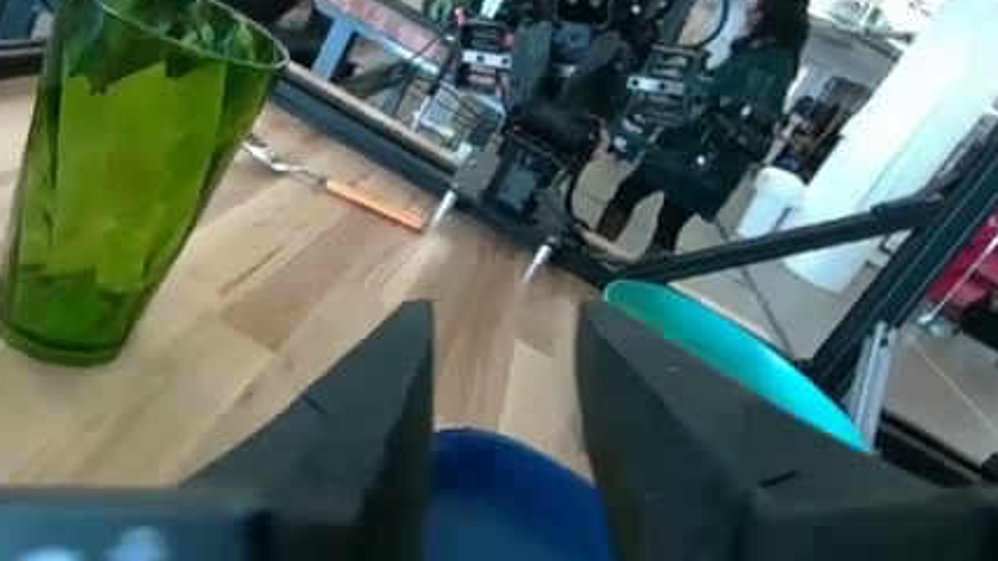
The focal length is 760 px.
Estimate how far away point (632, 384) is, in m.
0.083
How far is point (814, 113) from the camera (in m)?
4.739
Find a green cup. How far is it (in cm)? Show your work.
Location: (162, 66)
Edge pixels: (30, 131), (199, 216)
Span in the image = √((199 - 30)² + (216 - 131)²) = 189 px
True span ≈ 7.2 cm
Distance from the camera = focal length · true span / span in the image = 760 · 7.2 / 189 = 29.0 cm
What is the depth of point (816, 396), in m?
0.699
